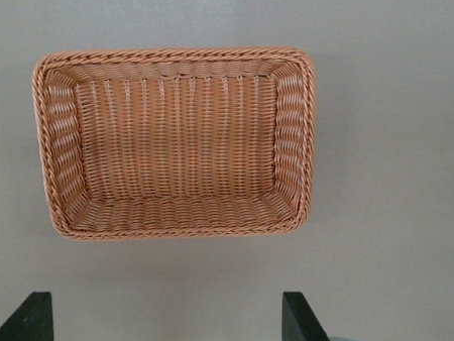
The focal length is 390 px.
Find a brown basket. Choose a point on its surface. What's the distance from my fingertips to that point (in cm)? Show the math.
Where the fingertips would meet: at (168, 300), depth ≈ 16.4 cm
Brown basket: at (165, 142), depth ≈ 54.7 cm
Ahead = object depth - fingertip depth = 54.7 - 16.4 = 38.3 cm
Right of the fingertips ≈ -2.7 cm
Down from the fingertips ≈ -7.6 cm
Total distance = √(ahead² + right² + down²) = √(38.3² + (-2.7)² + (-7.6)²) = 39.1 cm
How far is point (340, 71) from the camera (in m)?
0.539
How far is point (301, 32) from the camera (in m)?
0.524
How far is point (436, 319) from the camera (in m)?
0.643
